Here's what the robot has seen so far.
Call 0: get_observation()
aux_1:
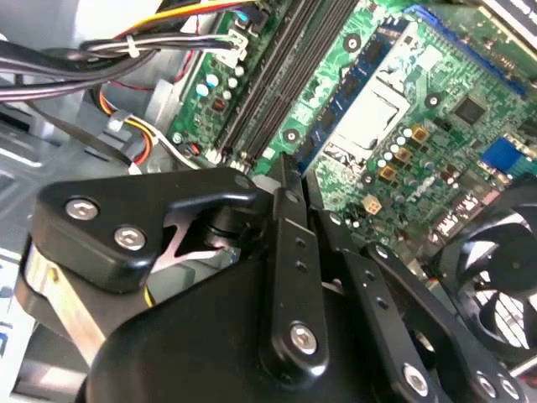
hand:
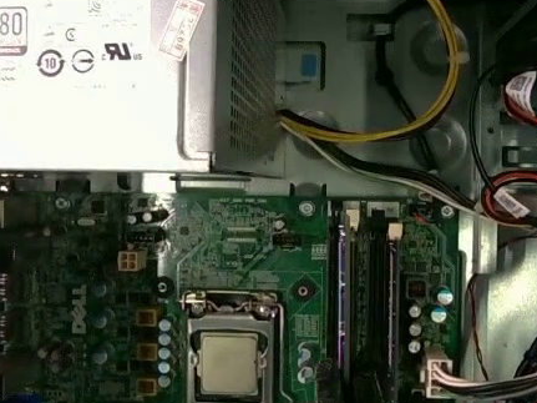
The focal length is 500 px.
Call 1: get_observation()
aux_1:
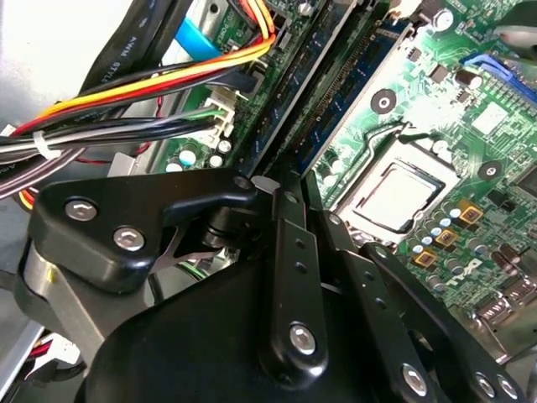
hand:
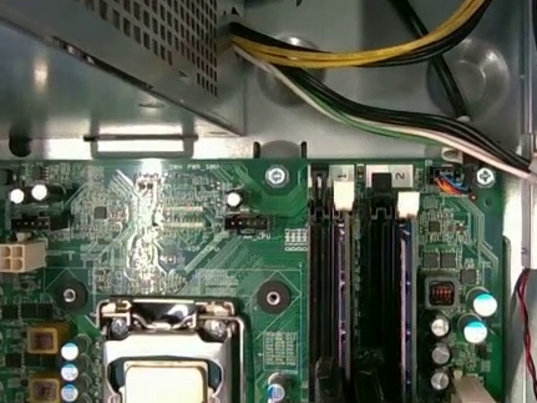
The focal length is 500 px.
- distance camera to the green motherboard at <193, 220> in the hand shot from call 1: 181mm
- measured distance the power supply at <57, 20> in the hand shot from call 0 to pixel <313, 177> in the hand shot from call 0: 166mm
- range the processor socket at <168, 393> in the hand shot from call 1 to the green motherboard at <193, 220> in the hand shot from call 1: 61mm
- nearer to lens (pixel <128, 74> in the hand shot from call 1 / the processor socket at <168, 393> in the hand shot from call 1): pixel <128, 74> in the hand shot from call 1
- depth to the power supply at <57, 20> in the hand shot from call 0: 124mm
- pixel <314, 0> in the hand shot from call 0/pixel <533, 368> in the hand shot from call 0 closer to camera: pixel <533, 368> in the hand shot from call 0
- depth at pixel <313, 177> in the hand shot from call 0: 268mm
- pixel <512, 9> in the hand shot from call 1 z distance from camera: 171mm
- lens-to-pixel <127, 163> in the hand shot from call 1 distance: 184mm
